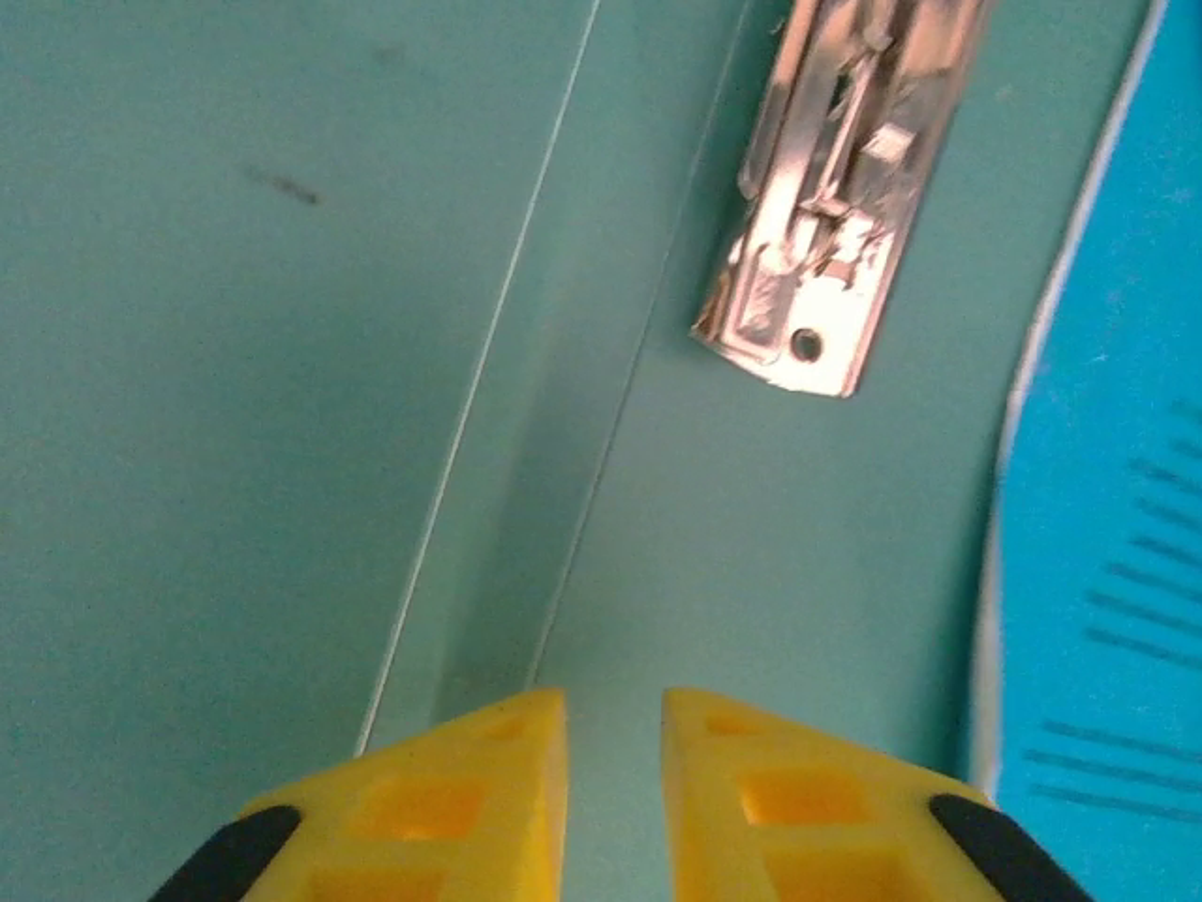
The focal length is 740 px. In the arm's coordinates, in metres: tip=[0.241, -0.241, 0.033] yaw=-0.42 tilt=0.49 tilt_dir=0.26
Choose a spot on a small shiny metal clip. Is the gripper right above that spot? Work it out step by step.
Small shiny metal clip: at (846, 207)
Spot straight below the gripper: (569, 671)
Gap right in the image: about 0.039 m
Gap up in the image: about 0.065 m
Image right, in the arm's axes = (cos(yaw), sin(yaw)) = (cos(-0.42), sin(-0.42)) = (0.913, -0.408)
Image up, in the arm's axes = (-sin(yaw), cos(yaw)) = (0.408, 0.913)
Move = gap right * image right + gap up * image up = 0.039 * (0.913, -0.408) + 0.065 * (0.408, 0.913) = (0.062, 0.043) m
Target = tip + move = (0.241, -0.241) + (0.062, 0.043) = (0.303, -0.198) m
Distance to move = sqrt(0.062^2 + 0.043^2) = 0.075 m
Lined up (within 0.02 m)? 0.075 >= 0.02, so no
